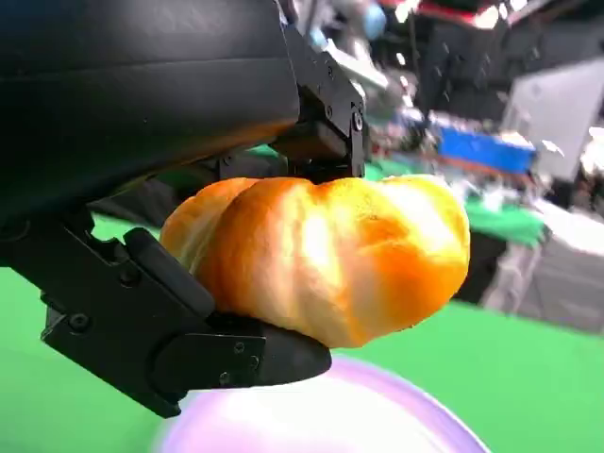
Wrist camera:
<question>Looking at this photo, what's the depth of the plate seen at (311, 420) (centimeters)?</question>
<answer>24.8 cm</answer>
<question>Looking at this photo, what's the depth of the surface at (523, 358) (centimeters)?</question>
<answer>40.3 cm</answer>
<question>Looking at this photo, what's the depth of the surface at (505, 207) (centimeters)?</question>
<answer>97.7 cm</answer>
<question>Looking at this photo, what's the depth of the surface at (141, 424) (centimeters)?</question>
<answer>22.5 cm</answer>
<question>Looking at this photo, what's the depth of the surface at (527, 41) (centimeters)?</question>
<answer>285.0 cm</answer>
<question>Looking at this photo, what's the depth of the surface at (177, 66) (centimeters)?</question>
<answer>6.4 cm</answer>
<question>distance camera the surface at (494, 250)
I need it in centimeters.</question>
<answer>92.3 cm</answer>
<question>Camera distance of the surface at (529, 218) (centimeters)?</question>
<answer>90.1 cm</answer>
